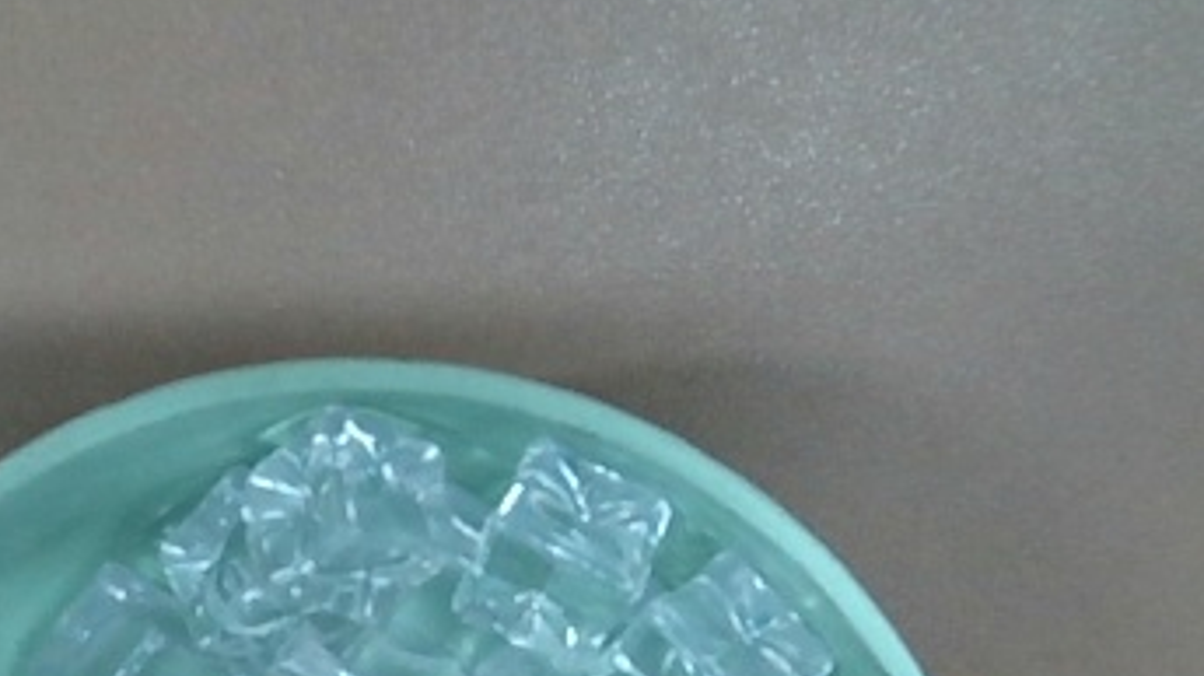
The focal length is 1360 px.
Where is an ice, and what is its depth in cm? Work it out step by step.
Position in the image: (572, 537)
Endpoints: (490, 520), (640, 595)
Size in pixels = √((640 − 490)² + (595 − 520)²) = 168 px
True size ≈ 2.1 cm
Depth = focal length × true size ÷ size in pixels = 1360 × 2.1 ÷ 168 = 17.0 cm
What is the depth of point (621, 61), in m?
0.183
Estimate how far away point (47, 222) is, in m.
0.188
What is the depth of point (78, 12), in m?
0.183
